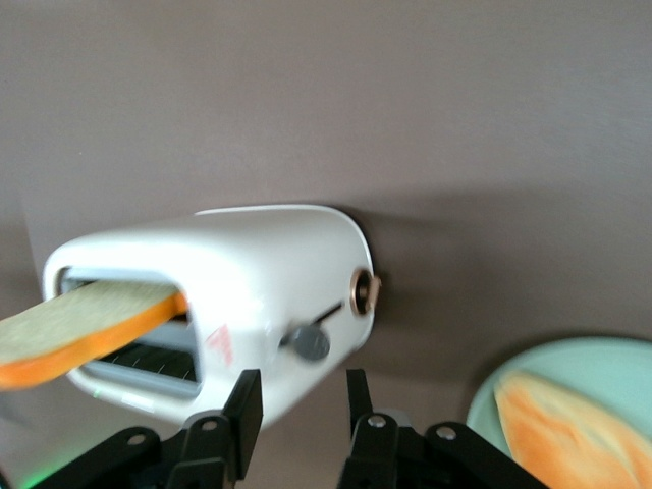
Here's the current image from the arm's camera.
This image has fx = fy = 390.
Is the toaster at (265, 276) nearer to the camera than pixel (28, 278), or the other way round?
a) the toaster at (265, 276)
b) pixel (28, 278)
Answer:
a
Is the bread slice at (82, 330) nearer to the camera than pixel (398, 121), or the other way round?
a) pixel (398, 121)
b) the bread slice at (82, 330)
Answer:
b
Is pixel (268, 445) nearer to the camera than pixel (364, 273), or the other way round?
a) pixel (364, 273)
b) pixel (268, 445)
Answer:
a
